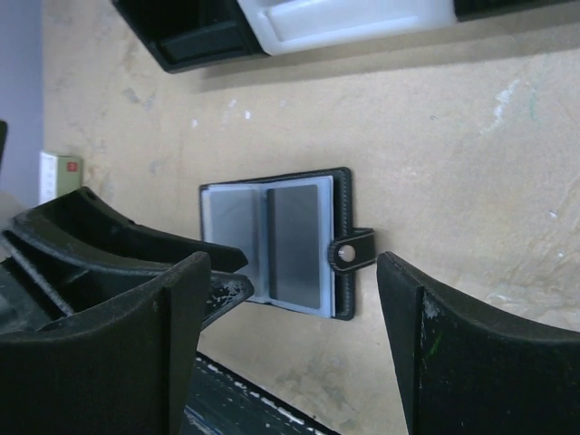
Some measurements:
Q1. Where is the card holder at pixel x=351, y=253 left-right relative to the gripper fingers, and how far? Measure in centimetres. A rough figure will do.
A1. 3 centimetres right

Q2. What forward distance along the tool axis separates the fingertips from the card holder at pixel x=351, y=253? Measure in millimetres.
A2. 38 millimetres

